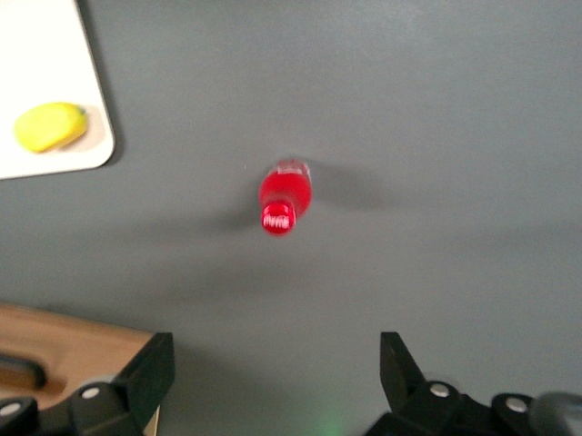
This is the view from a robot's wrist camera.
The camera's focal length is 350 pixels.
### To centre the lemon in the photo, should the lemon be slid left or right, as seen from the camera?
Right

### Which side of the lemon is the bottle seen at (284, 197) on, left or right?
Right

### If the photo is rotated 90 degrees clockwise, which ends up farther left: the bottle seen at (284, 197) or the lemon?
The bottle

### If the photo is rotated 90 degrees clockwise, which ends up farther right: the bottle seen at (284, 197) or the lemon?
The lemon

